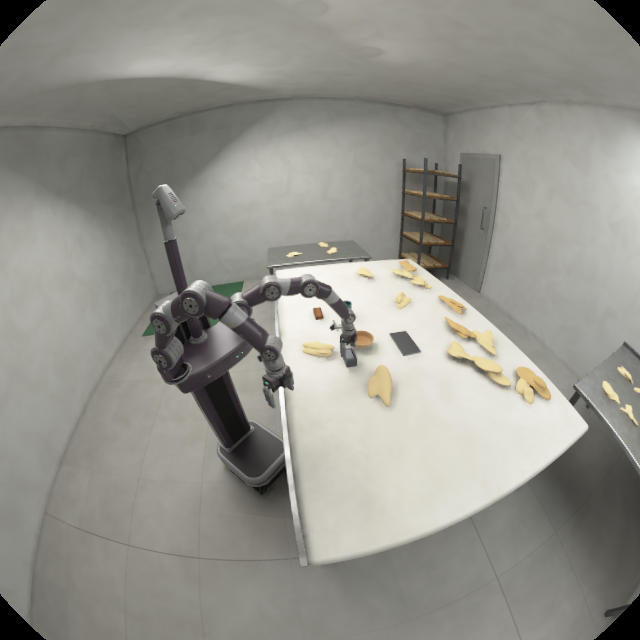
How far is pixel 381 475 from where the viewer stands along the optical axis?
32.98 inches

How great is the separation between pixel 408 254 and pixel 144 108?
5036 mm

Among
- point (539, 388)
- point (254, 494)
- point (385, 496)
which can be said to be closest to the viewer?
point (385, 496)

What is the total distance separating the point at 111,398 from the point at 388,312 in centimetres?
301.4

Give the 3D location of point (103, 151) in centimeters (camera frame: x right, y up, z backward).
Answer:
(-321.7, 250.4, -217.9)

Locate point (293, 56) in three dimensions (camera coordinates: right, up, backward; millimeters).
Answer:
(-269, 2673, -1568)

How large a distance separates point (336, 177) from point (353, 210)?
0.668 m

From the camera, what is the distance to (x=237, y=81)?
201.5 cm

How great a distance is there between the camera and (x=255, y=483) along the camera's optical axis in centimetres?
132.2

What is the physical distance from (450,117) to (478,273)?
9.887 ft

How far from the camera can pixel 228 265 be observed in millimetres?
4312

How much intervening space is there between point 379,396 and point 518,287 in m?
3.220

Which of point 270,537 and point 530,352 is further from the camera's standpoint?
point 530,352

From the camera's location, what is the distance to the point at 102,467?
138.7 centimetres

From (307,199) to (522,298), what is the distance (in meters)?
3.732

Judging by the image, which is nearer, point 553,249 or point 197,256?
point 553,249

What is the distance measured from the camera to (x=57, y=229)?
161.9 centimetres

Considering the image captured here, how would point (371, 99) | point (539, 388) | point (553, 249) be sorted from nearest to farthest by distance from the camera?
point (539, 388) < point (553, 249) < point (371, 99)

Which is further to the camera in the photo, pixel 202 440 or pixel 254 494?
pixel 202 440

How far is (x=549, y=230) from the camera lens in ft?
6.979

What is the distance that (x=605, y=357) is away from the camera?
1.494 metres

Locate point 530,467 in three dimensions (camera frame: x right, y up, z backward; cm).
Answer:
(92.8, -65.1, -70.9)

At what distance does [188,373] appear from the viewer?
868mm
